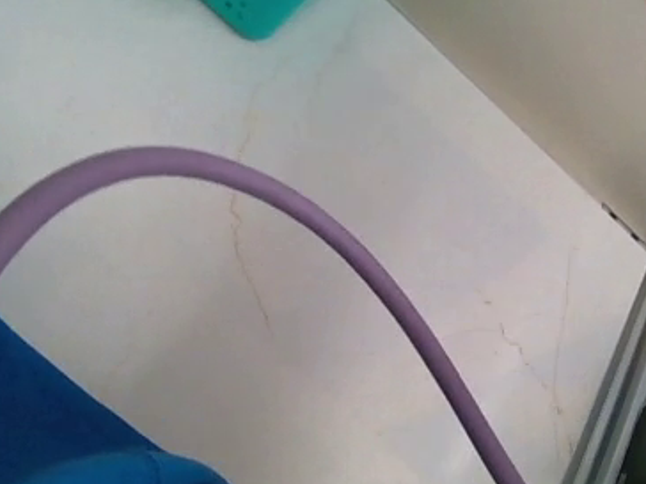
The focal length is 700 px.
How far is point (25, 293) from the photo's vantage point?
365mm

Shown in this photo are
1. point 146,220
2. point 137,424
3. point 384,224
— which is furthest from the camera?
point 384,224

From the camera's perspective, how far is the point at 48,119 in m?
0.420

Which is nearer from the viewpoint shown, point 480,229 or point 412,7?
point 480,229

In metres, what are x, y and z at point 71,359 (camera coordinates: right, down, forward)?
(-0.128, 0.060, 0.359)

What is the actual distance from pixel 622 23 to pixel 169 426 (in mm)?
488

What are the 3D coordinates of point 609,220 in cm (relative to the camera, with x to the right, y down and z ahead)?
(25.5, -1.9, 61.0)

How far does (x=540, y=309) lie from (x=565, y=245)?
7.5cm

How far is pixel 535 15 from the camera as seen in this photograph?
62.2 centimetres

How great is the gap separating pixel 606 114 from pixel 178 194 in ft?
1.358

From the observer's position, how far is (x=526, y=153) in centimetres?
60.2

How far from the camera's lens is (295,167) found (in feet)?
1.585

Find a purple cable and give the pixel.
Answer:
[348, 245]

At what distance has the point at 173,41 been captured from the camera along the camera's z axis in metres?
0.487

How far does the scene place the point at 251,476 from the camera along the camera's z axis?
0.368 metres

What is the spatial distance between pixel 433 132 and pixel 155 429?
1.067ft

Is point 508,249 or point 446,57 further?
point 446,57

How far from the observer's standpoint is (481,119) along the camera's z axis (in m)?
0.595

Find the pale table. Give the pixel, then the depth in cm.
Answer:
[378,132], 53.4 cm
